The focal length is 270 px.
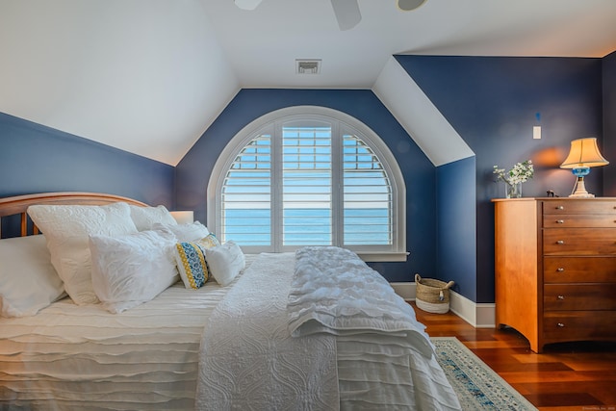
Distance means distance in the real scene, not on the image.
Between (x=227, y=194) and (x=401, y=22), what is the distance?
8.34 feet

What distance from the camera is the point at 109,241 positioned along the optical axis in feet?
4.34

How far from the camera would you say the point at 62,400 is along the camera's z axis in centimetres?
106

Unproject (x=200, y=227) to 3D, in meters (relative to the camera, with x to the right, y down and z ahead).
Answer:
(-0.98, 0.20, 2.41)

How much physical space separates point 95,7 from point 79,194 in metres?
1.13

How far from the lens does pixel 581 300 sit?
2.14 m

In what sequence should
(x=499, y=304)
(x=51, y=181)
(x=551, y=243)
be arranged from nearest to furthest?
(x=51, y=181)
(x=551, y=243)
(x=499, y=304)

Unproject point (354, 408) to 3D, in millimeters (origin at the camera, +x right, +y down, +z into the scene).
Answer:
(177, 771, 1008)

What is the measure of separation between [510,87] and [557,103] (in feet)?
1.63

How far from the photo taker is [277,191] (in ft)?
11.0

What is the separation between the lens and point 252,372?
102 cm

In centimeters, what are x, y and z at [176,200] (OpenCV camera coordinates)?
(-165, -6, 333)

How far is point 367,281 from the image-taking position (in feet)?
5.03

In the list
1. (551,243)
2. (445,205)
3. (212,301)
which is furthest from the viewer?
(445,205)

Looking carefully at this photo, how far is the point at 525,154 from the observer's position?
2.62m

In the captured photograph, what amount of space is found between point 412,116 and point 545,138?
1.27m

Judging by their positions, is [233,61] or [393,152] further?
[393,152]

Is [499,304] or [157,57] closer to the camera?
[157,57]

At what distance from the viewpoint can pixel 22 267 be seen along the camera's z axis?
124 cm

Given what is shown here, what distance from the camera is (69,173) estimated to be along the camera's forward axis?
6.00 feet

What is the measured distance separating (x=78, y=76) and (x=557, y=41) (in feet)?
12.4

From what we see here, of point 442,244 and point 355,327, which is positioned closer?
point 355,327

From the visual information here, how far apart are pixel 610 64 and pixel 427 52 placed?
1.79m
